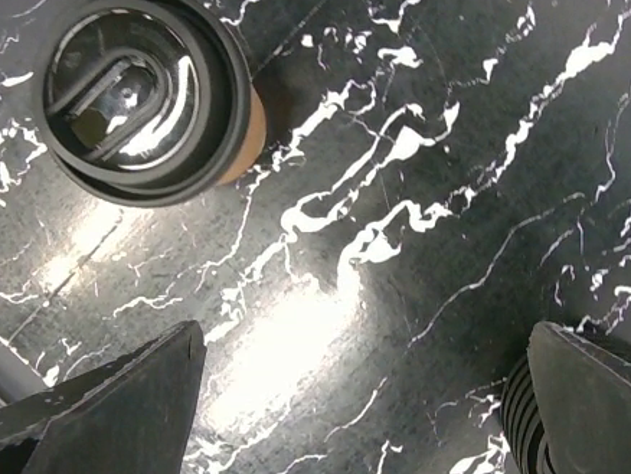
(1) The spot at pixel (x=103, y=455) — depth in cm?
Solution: 10
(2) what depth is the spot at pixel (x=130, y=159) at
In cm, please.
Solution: 23
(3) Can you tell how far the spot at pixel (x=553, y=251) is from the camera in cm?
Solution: 31
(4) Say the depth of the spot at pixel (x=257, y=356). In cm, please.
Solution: 34
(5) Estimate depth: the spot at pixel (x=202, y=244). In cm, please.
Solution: 34
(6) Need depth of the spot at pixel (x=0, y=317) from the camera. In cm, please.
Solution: 36
